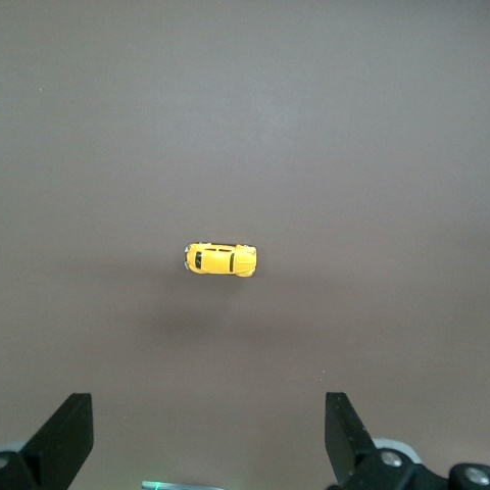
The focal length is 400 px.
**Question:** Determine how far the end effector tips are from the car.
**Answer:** The fingertips are 42.5 cm from the car.

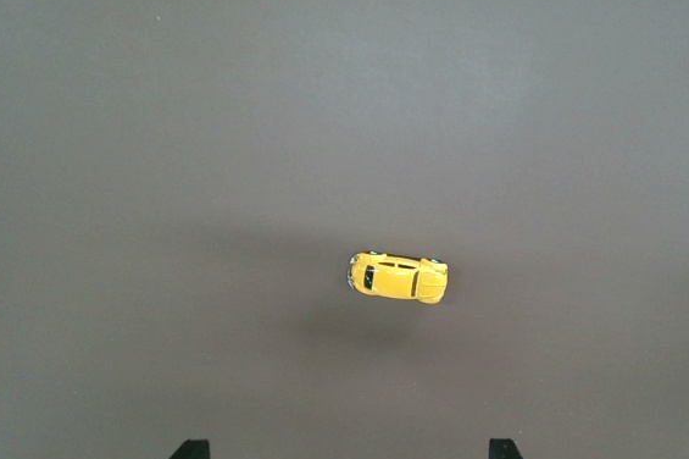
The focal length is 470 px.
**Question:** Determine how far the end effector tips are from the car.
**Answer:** The fingertips are 34.5 cm from the car.

